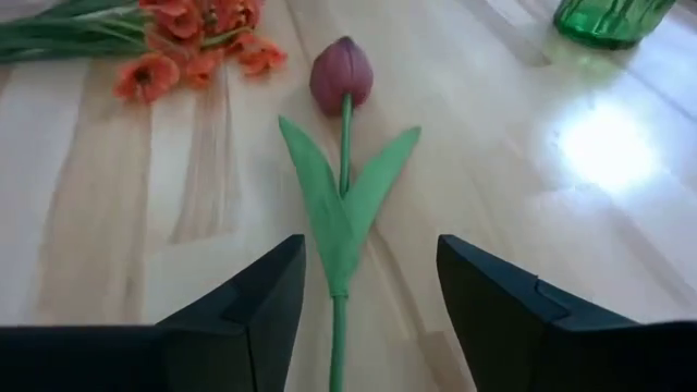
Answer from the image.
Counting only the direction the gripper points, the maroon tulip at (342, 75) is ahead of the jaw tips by 10.6cm.
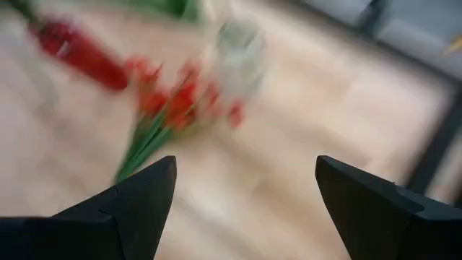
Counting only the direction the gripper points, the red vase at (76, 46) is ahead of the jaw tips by 18.1cm.
